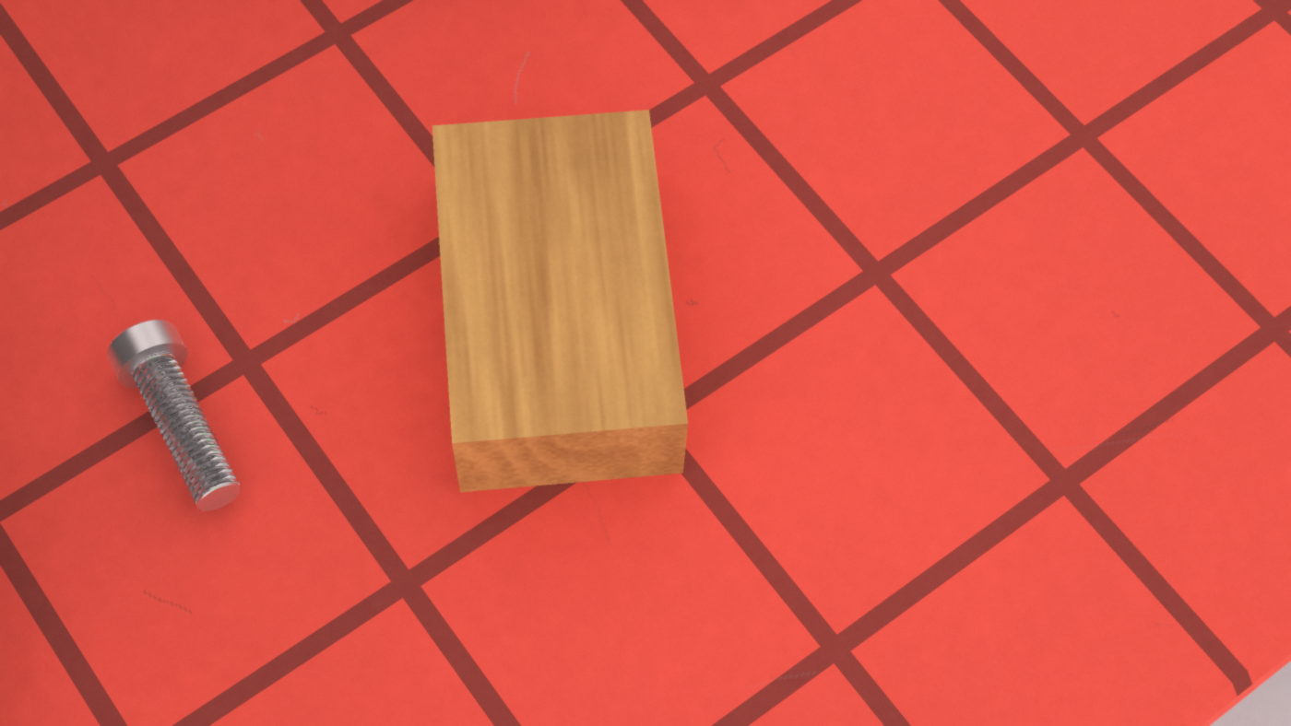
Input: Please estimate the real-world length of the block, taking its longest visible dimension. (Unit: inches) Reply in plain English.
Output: 2.5 in or so.
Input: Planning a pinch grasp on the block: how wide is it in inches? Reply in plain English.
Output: 1.5 in wide.
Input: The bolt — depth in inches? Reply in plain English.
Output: 12.3 in.
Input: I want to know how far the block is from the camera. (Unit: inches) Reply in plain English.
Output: Looks like 12.3 in.
